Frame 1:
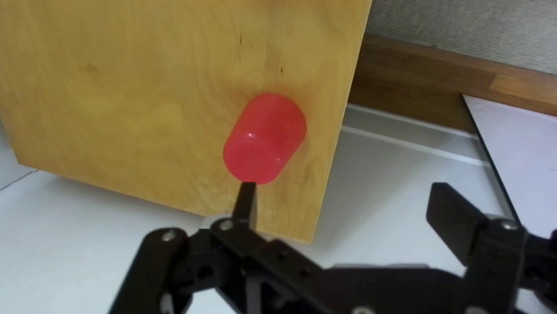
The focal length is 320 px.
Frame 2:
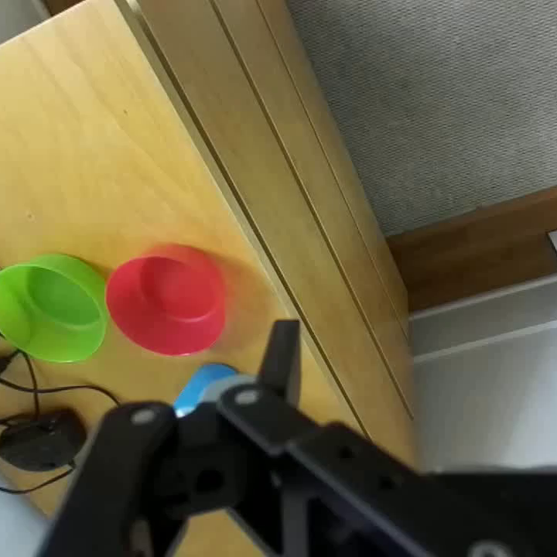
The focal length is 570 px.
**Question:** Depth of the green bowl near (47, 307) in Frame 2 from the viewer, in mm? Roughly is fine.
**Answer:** About 618 millimeters.

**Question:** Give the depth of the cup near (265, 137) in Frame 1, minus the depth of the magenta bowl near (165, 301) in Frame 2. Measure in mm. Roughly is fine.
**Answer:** -316 millimeters.

